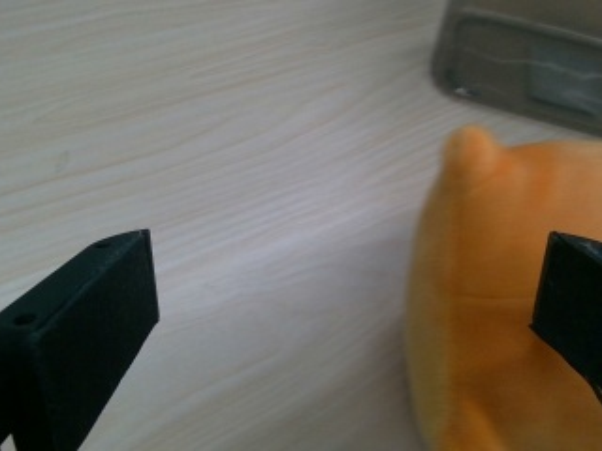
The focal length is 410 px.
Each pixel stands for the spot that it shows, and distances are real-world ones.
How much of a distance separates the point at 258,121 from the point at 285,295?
12.2 centimetres

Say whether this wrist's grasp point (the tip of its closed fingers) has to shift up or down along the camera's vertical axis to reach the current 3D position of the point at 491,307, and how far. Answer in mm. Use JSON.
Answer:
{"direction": "down", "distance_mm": 18}

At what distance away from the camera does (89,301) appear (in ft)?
0.222

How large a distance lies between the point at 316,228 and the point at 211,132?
0.307ft

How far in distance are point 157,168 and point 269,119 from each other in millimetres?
78

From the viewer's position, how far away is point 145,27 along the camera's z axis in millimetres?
308

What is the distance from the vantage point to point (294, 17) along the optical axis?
33.1 centimetres

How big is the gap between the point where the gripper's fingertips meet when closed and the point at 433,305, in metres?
0.043

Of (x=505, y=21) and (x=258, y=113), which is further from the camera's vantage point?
(x=505, y=21)

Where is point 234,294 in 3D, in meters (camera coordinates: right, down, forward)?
(-0.032, 0.033, 0.198)

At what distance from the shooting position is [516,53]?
0.324 m

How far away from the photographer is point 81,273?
70 millimetres

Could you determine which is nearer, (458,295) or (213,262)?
(458,295)

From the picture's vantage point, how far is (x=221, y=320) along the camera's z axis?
19.1 cm

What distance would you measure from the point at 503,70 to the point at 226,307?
0.896 ft

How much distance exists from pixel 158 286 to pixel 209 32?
210mm

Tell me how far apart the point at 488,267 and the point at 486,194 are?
2.5cm

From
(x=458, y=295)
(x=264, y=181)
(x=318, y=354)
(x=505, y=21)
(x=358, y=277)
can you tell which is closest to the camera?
(x=458, y=295)

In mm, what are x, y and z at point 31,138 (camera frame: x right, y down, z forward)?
(-159, -52, 240)

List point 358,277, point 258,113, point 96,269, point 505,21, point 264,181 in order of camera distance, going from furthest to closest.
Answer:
point 505,21 > point 258,113 > point 264,181 > point 358,277 > point 96,269

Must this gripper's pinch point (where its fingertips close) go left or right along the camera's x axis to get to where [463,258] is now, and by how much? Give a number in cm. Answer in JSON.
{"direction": "right", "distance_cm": 4.0}

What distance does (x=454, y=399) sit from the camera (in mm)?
122

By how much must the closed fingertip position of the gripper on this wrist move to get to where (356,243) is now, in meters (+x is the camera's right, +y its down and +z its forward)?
(0.017, 0.003, 0.105)

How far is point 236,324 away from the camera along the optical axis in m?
0.190

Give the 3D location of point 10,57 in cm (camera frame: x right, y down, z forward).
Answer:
(-19.8, -11.5, 27.8)

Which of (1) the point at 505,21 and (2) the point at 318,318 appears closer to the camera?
(2) the point at 318,318

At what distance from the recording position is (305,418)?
0.171 metres
